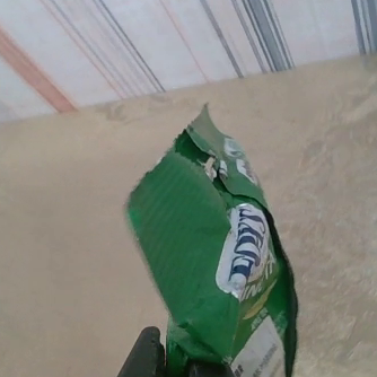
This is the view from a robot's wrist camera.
| distance from camera to the spot at <261, 0> | 36.1 centimetres |
| the green snack packet seen at <212, 261> camera distance | 8.2 centimetres |
| the spot at <249, 284> range from camera | 8.7 centimetres |
| the spot at <227, 330> depth estimate | 7.8 centimetres |
